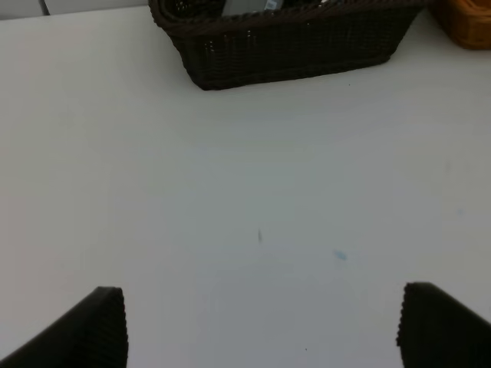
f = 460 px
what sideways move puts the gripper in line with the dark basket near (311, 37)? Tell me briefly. 6.6 cm right, more or less.
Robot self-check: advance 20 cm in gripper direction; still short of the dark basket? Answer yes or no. yes
